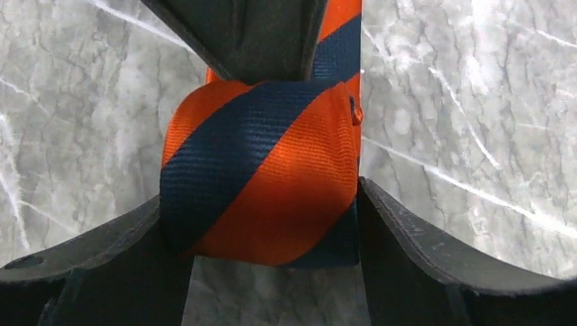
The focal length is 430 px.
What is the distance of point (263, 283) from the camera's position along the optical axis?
0.149 m

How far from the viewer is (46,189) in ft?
0.510

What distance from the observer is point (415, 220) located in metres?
0.103

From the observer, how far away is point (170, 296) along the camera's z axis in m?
0.113

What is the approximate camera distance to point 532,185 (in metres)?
0.158

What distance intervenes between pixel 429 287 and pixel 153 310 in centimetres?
6.4

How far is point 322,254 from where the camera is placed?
12.0 centimetres

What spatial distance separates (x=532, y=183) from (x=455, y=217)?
0.033 m

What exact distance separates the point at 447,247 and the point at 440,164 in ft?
0.257

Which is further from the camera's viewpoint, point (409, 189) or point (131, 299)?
point (409, 189)

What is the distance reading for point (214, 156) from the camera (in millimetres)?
105

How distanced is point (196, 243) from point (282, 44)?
0.058 metres

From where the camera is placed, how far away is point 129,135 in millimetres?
160

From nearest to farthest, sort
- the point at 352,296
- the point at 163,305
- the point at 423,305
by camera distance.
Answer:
1. the point at 423,305
2. the point at 163,305
3. the point at 352,296

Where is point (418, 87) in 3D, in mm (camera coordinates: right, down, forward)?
(52, -30, 166)

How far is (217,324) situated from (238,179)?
66 mm

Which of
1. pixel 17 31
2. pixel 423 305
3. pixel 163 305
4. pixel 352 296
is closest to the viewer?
pixel 423 305

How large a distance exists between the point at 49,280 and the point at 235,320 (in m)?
0.095

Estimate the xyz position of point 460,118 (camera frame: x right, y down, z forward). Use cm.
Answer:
(6.7, -1.7, 16.4)

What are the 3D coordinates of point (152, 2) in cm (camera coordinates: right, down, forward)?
(-3.6, -4.3, 11.2)

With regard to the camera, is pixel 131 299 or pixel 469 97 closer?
pixel 131 299

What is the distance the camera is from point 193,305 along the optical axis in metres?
0.147
